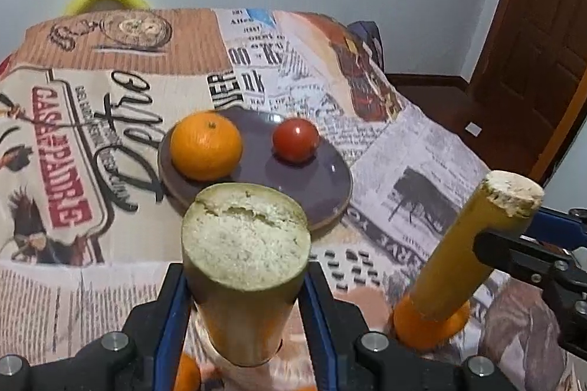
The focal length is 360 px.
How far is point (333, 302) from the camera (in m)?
0.092
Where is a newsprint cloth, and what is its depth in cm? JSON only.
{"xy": [416, 160], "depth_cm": 42.1}
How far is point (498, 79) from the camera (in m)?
1.731
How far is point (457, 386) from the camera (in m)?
0.061
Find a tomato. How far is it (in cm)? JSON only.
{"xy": [295, 139], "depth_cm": 36.7}
